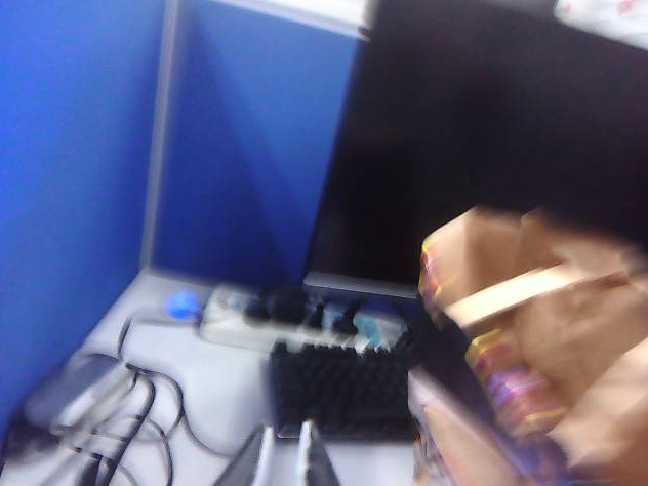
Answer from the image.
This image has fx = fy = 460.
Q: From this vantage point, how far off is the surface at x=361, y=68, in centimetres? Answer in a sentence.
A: The depth of the surface at x=361, y=68 is 47.7 cm.
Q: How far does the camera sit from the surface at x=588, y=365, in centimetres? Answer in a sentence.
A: Relative to the camera, the surface at x=588, y=365 sits at a depth of 28.4 cm.
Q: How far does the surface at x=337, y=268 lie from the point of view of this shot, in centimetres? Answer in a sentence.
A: In this image, the depth of the surface at x=337, y=268 is roughly 57.0 cm.
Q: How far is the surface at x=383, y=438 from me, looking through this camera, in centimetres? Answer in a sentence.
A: The camera is separated from the surface at x=383, y=438 by 53.2 cm.
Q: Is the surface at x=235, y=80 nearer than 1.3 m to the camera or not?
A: yes
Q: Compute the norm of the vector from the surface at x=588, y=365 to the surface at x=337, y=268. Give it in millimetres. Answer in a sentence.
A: From the surface at x=588, y=365 to the surface at x=337, y=268 it is 323 mm.
